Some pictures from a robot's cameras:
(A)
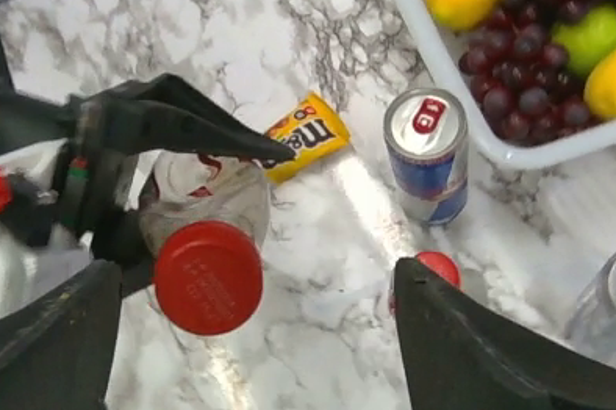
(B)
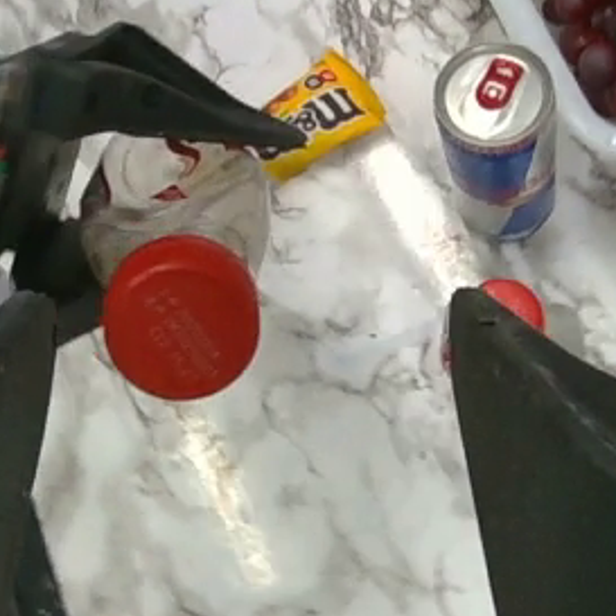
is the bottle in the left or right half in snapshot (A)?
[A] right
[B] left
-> [B] left
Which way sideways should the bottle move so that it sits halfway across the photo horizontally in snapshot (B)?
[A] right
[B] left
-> [A] right
